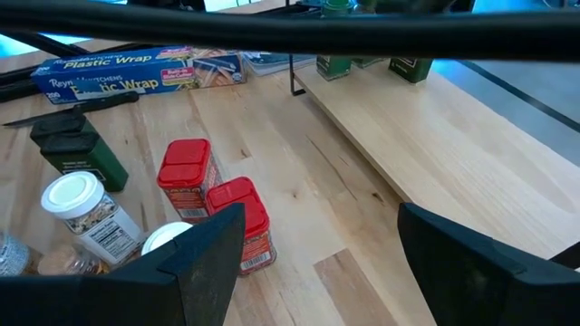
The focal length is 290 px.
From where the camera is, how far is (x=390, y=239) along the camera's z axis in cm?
32.9

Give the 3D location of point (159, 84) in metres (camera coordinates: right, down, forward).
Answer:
(-0.240, -0.142, 0.517)

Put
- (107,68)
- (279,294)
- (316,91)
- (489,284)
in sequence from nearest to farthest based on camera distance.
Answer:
(489,284) → (279,294) → (316,91) → (107,68)

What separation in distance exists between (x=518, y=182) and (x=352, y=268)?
8.20 inches

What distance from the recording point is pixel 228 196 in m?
0.276

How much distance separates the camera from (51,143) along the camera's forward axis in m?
0.332

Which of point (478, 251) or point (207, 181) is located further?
point (207, 181)

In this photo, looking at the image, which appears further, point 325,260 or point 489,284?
point 325,260

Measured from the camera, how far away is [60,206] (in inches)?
9.63

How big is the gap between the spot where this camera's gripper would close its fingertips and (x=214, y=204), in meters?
0.184

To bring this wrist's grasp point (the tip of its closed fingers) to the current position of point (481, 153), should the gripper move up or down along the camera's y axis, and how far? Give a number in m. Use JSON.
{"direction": "up", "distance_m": 0.033}

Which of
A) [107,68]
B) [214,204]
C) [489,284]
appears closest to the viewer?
[489,284]

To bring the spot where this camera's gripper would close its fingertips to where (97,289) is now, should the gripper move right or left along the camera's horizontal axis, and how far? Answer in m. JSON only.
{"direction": "left", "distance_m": 0.037}

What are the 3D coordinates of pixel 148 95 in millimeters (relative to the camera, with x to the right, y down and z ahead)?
(-265, -125, 525)

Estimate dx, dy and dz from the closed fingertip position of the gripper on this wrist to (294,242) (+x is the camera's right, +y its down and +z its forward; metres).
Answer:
(-0.012, 0.068, 0.222)

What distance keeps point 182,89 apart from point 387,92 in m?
0.355

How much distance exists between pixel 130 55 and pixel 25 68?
0.811 feet

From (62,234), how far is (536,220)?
522 mm

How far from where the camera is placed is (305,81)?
46.3 cm

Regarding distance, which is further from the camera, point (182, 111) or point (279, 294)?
point (182, 111)

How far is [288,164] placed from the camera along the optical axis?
40.7cm

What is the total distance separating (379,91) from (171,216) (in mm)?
336

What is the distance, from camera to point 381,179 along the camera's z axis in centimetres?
38.5

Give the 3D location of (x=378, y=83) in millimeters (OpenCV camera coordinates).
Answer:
(127, -125, 451)

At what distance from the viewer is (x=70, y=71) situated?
48.1cm

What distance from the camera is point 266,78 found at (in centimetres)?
54.9

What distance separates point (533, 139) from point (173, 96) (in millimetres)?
545
